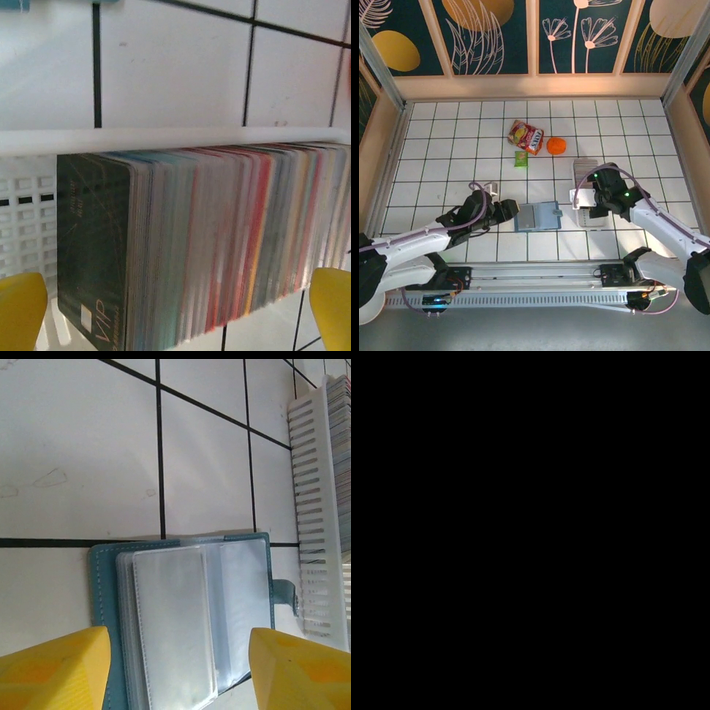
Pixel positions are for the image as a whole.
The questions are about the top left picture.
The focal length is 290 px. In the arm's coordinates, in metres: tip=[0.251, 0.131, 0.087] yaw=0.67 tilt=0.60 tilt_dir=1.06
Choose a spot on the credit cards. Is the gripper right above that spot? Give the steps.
Credit cards: pixel (228, 234)
Where the gripper would land: (149, 261)
Offset right in the image ≈ 0.040 m
Offset up in the image ≈ 0.000 m
Image right, in the arm's axes = (cos(yaw), sin(yaw)) = (cos(0.67), sin(0.67)) = (0.784, 0.621)
Image up, in the arm's axes = (-sin(yaw), cos(yaw)) = (-0.621, 0.784)
Move = offset right × image right + offset up × image up = 0.040 × (0.784, 0.621) + 0.000 × (-0.621, 0.784) = (0.031, 0.025) m
New position = tip + move = (0.251, 0.131) + (0.031, 0.025) = (0.282, 0.156) m
Distance to move = √(0.031² + 0.025²) = 0.040 m
Lined up (within 0.02 m)? 0.040 ≥ 0.02, so no
